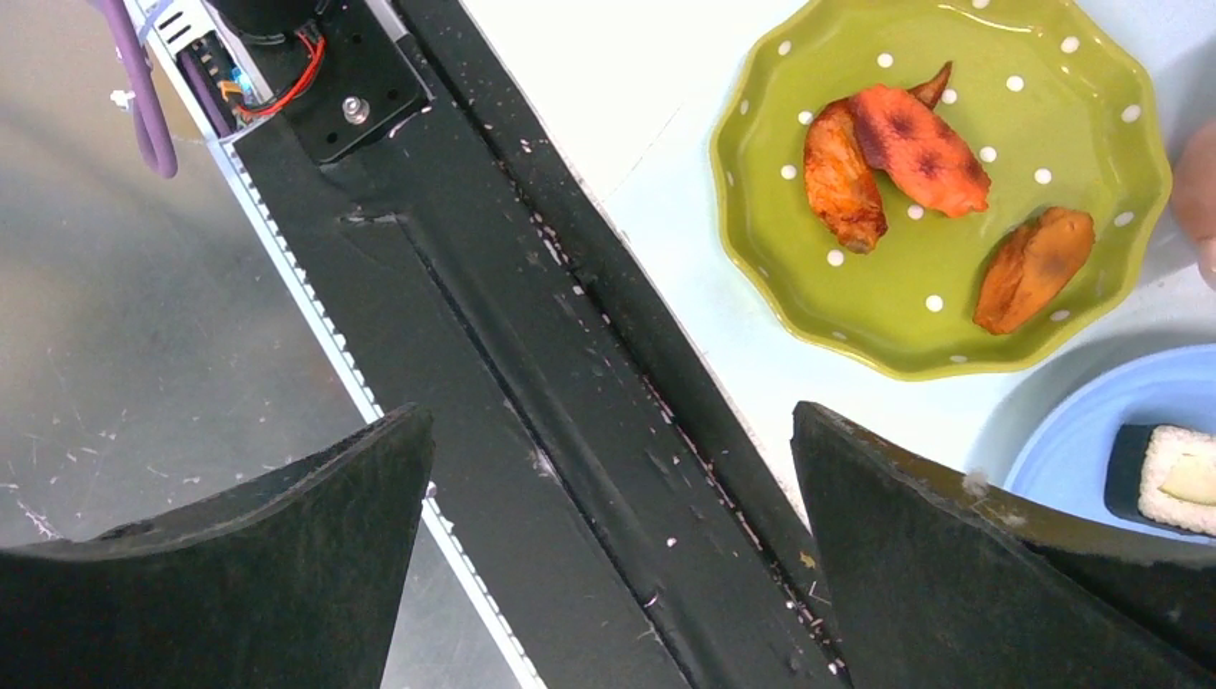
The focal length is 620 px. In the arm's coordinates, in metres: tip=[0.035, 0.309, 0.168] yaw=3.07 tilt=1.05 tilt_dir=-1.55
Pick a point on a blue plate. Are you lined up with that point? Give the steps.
Blue plate: pixel (1159, 391)
Going straight down, the gripper lands at: (661, 431)
Gap right in the picture ≈ 0.218 m
Gap up in the picture ≈ 0.017 m
Picture right, in the arm's axes = (cos(yaw), sin(yaw)) = (cos(3.07), sin(3.07)) = (-0.997, 0.072)
Picture up, in the arm's axes = (-sin(yaw), cos(yaw)) = (-0.072, -0.997)
Move = gap right × picture right + gap up × picture up = 0.218 × (-0.997, 0.072) + 0.017 × (-0.072, -0.997) = (-0.219, -0.001) m
New position = tip + move = (0.035, 0.309) + (-0.219, -0.001) = (-0.184, 0.308) m
Length of the move = √((-0.219)² + (-0.001)²) = 0.219 m
Lined up (within 0.02 m)? 0.219 ≥ 0.02, so no
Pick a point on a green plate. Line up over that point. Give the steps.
Green plate: pixel (1048, 106)
Going straight down, the gripper lands at: (661, 431)
Gap right in the picture ≈ 0.185 m
Gap up in the picture ≈ 0.150 m
Picture right, in the arm's axes = (cos(yaw), sin(yaw)) = (cos(3.07), sin(3.07)) = (-0.997, 0.072)
Picture up, in the arm's axes = (-sin(yaw), cos(yaw)) = (-0.072, -0.997)
Move = gap right × picture right + gap up × picture up = 0.185 × (-0.997, 0.072) + 0.150 × (-0.072, -0.997) = (-0.195, -0.136) m
New position = tip + move = (0.035, 0.309) + (-0.195, -0.136) = (-0.160, 0.173) m
Length of the move = √((-0.195)² + (-0.136)²) = 0.238 m
Lined up to begin with (within 0.02 m)? 0.238 ≥ 0.02, so no
